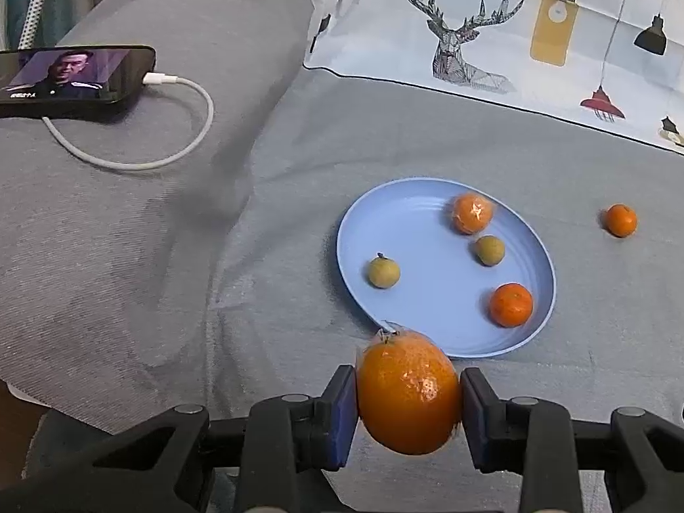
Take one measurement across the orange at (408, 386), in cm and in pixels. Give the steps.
Real size ≈ 3.7 cm
Opposite edges: (408, 330), (408, 455)
Size in the image = 455 - 330 = 125 px
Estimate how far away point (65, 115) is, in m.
0.240
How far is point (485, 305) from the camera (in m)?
0.424
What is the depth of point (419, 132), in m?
0.571
